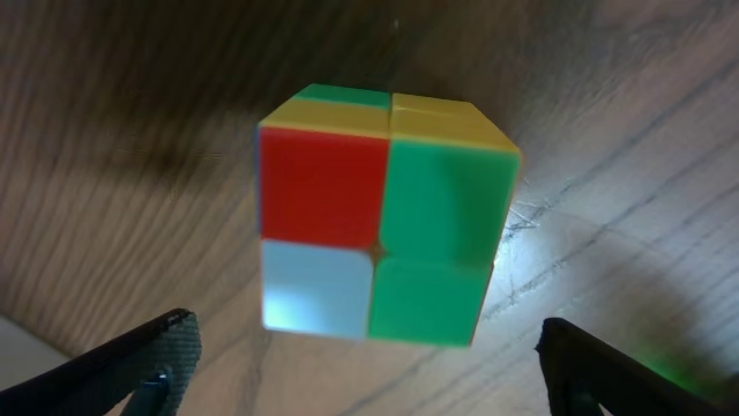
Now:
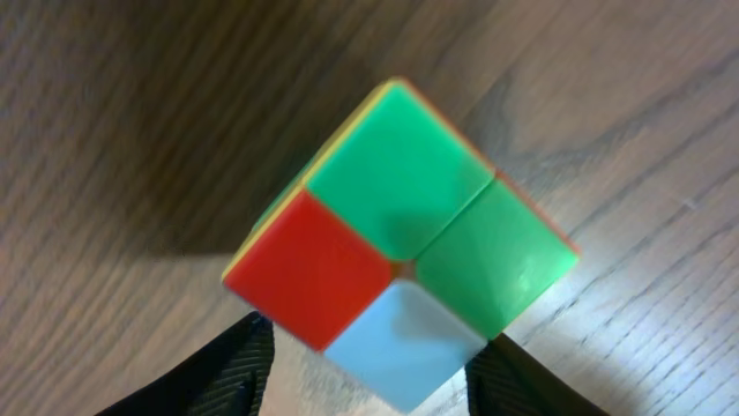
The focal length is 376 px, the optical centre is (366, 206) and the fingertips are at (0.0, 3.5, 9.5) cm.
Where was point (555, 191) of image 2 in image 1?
[645, 69]
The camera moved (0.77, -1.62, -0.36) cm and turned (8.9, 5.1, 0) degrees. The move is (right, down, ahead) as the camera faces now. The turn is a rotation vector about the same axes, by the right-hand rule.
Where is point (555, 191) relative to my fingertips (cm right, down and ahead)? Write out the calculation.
Match in image 1: (645, 69)
Lens distortion: small
With the camera's turn undone = (645, 69) rotated by (-8.9, -5.1, 0) degrees = (586, 138)
Shift in y = 138 - 191 = -53 px
Pixels from centre = 138 - 206 = -68 px
Depth = (focal length × move down - pixels from centre × move ahead) / shift = (376 × (-1.62) - (-68) × (-0.36)) / (-53) = (-609.12 - 24.48) / (-53) = -633.6 / (-53) = 12.0 cm
Right of the camera = (x - centre x) × depth / focal length = (555 - 366) × 12.0 / 376 = 6.0 cm
Down from the camera = (y - centre y) × depth / focal length = (191 - 206) × 12.0 / 376 = -0.5 cm
From the fingertips = (right, down, depth) - fingertips = (6.0, -0.5, 12.0) - (0.0, 3.5, 9.5) = (6.0, -4.0, 2.5) cm
Between the fingers? no
